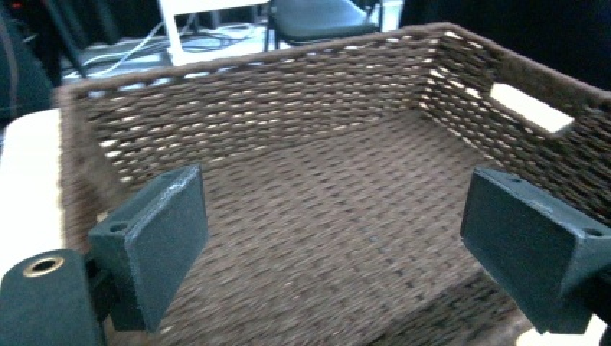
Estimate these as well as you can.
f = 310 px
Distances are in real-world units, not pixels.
The distance separating the spot at x=147, y=162 and the spot at x=372, y=280 is roughly 8.8in.
Seen from the camera, the spot at x=147, y=162 lies at a depth of 11.3in.
The range from the camera to the spot at x=123, y=54 is 69.5in.
Ranking the spot at x=372, y=280 and the spot at x=518, y=232 by depth, the farther comes out as the spot at x=372, y=280.
The actual distance between the spot at x=384, y=224 and the spot at x=123, y=54 is close to 78.0in.
Out of the spot at x=216, y=33 and the spot at x=384, y=224, closest to the camera is the spot at x=384, y=224.
The distance from the spot at x=216, y=33 to the spot at x=16, y=87 is 47.3in.
